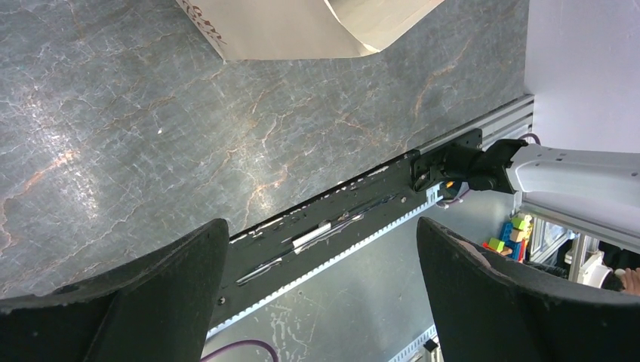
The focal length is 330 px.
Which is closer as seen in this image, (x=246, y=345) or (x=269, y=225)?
(x=269, y=225)

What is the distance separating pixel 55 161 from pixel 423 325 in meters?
0.77

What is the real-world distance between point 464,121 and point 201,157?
0.50 m

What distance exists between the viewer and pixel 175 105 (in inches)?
14.16

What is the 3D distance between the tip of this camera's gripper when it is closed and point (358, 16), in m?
0.13

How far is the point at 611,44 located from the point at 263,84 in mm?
660

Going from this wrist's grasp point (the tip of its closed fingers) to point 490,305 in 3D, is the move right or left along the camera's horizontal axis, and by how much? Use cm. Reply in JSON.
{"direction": "right", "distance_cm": 4.4}

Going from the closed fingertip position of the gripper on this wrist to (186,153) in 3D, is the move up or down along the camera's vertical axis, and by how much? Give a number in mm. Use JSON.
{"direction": "up", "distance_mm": 52}

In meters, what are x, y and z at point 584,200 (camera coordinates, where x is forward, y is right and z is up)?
(0.747, 0.600, -0.044)

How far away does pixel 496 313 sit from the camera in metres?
0.08

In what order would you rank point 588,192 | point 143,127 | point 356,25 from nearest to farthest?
point 356,25
point 143,127
point 588,192

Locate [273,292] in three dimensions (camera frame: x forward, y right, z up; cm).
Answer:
(50.1, -8.0, -17.1)

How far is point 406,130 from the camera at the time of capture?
0.56 m

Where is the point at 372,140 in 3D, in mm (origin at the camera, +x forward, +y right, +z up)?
(529, 76, 67)

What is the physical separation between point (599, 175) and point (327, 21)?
42.7 cm

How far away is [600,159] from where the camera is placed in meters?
0.41

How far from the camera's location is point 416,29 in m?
0.51

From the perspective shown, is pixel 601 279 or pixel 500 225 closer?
pixel 500 225

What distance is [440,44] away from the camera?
549 mm

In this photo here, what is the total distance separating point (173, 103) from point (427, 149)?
435mm

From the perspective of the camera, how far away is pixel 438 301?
0.12 metres

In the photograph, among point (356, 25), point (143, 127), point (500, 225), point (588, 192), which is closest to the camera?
point (356, 25)

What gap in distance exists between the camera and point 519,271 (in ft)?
0.27

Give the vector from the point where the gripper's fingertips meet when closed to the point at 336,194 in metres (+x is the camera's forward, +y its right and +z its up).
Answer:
(0.369, 0.021, -0.002)

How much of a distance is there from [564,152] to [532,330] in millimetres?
496

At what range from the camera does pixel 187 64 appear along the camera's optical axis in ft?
1.16
